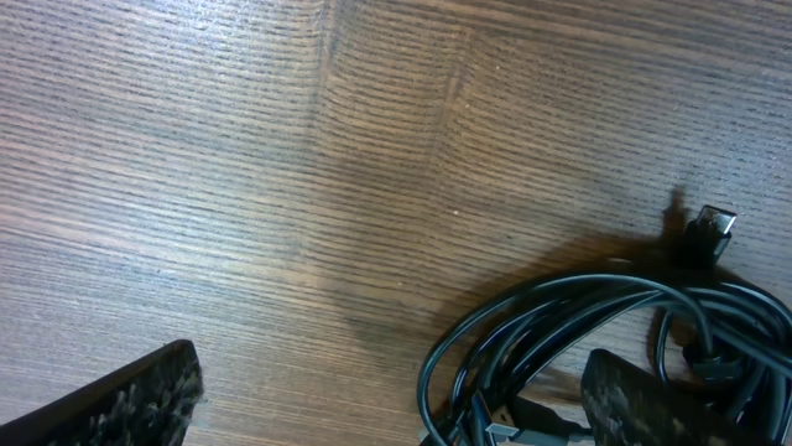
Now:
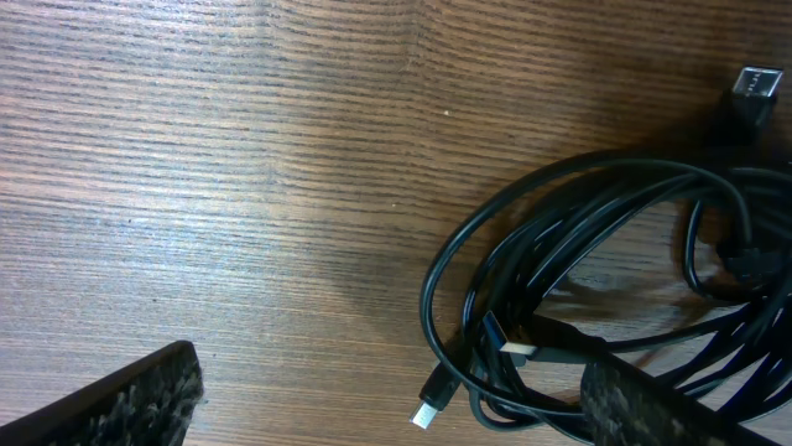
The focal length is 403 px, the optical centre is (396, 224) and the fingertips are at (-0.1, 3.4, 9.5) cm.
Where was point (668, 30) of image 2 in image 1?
[645, 168]
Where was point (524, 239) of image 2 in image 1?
[515, 328]
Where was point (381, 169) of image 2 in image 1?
[393, 252]
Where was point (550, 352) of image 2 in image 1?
[531, 435]
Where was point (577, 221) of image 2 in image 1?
[563, 316]
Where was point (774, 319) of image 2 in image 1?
[736, 419]
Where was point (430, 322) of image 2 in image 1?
[424, 396]
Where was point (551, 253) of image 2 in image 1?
[538, 342]
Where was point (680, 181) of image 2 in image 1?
[652, 294]
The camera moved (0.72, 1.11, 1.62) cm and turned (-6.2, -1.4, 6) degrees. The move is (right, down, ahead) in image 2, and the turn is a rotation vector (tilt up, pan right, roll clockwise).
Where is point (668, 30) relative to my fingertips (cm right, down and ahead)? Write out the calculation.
In image 1: (645, 168)
Lens distortion: small
Without the rotation = (645, 168) rotated by (6.2, 1.4, -6) degrees = (655, 94)
Disparity in y = 94 - 30 = 64 px
Pixels from centre = 94 - 224 = -130 px
Depth = (focal length * move down - pixels from centre * move ahead) / disparity = (403 * 1.11 - (-130) * 1.62) / 64 = (447.33 - (-210.6)) / 64 = 657.93 / 64 = 10.3 cm
Right of the camera: about 7.1 cm
Down from the camera: about -5.0 cm
Offset = (right, down, depth) - fingertips = (7.1, -5.0, 10.3) - (-0.1, 3.4, 9.5) = (7.2, -8.4, 0.8) cm
Between the fingers? no
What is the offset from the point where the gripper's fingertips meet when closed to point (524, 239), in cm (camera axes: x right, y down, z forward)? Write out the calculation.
In image 1: (515, 328)
Lens distortion: small
Without the rotation = (515, 328) rotated by (6.2, 1.4, -6) degrees = (531, 270)
Disparity in y = 270 - 239 = 31 px
Pixels from centre = 270 - 224 = 46 px
Depth = (focal length * move down - pixels from centre * move ahead) / disparity = (403 * 1.11 - 46 * 1.62) / 31 = (447.33 - 74.52) / 31 = 372.81 / 31 = 12.0 cm
Right of the camera = (x - centre x) * depth / focal length = (524 - 396) * 12.0 / 403 = 3.8 cm
Down from the camera = (y - centre y) * depth / focal length = (239 - 224) * 12.0 / 403 = 0.4 cm
Offset = (right, down, depth) - fingertips = (3.8, 0.4, 12.0) - (-0.1, 3.4, 9.5) = (3.9, -3.0, 2.5) cm
Between the fingers? no
